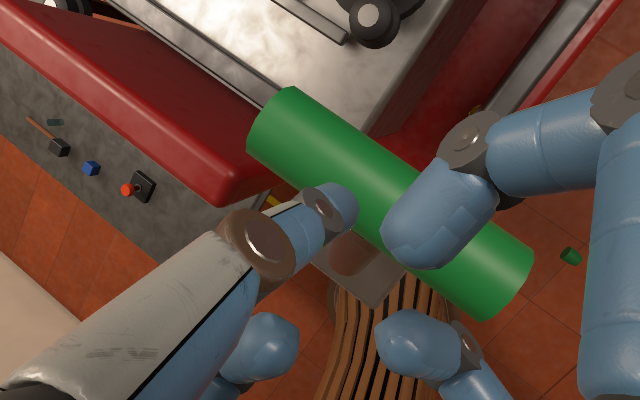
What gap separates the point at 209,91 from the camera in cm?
67.4

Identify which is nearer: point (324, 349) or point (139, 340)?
point (139, 340)

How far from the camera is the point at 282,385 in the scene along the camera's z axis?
2.423 m

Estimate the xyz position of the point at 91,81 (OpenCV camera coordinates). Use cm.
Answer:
(-27.9, -14.5, 50.4)

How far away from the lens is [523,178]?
3.73 inches

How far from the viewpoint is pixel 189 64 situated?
29.43 inches

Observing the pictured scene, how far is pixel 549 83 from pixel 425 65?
431 millimetres

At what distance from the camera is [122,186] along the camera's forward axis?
1351 millimetres

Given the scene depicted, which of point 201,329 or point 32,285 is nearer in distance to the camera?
point 201,329

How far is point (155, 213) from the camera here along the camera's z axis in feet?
4.710

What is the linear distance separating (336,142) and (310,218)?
127mm

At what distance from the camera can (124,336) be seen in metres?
0.062

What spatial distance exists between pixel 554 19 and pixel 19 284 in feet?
11.102

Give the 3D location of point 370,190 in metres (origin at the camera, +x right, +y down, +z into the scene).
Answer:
(0.029, -0.006, 0.241)

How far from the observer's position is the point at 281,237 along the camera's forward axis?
0.355ft

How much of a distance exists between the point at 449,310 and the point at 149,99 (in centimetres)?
155.2

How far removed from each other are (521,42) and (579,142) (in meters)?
1.114

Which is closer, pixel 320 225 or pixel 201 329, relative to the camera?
pixel 201 329

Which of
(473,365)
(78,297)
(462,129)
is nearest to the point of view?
(462,129)

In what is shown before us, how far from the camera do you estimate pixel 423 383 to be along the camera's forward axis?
1.310 metres

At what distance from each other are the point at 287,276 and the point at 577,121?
7.1 centimetres

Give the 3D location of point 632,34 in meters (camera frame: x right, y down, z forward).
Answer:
(1.195, -0.633, 1.580)

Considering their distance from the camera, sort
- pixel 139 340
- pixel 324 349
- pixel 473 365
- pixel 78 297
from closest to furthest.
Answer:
1. pixel 139 340
2. pixel 473 365
3. pixel 324 349
4. pixel 78 297
